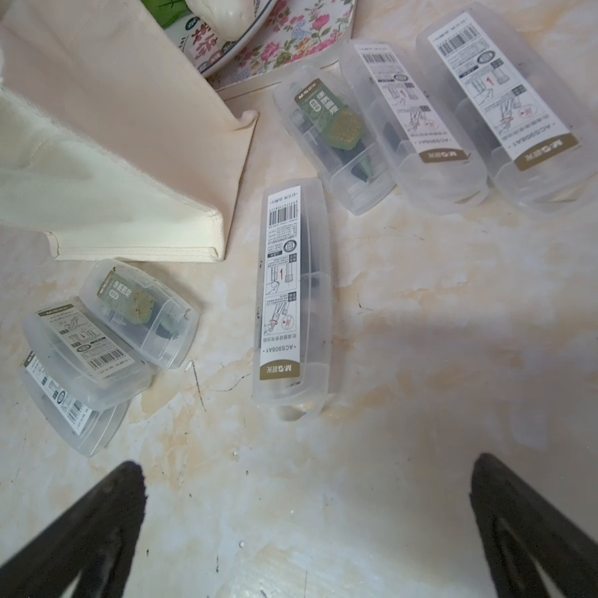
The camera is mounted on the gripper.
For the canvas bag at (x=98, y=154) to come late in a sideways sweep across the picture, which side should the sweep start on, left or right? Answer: right
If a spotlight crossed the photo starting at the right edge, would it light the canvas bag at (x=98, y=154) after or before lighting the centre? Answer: after
